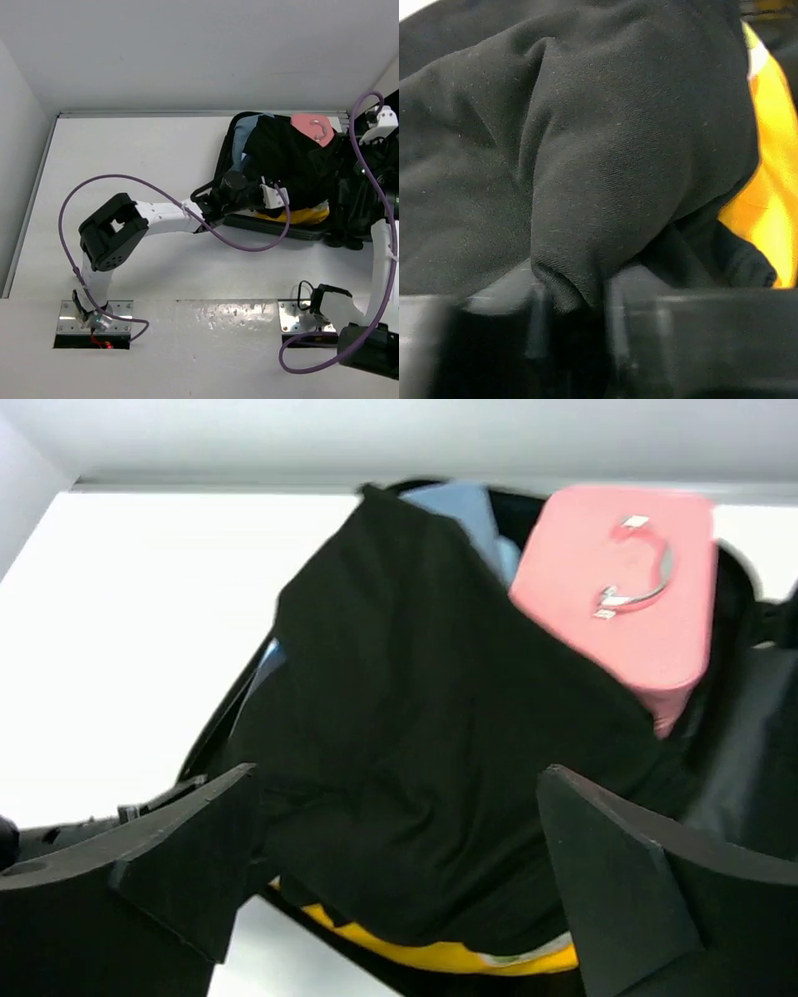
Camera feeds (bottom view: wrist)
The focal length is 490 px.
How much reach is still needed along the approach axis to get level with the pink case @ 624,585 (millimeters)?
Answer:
186
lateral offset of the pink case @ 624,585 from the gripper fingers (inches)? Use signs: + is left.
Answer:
-5.8
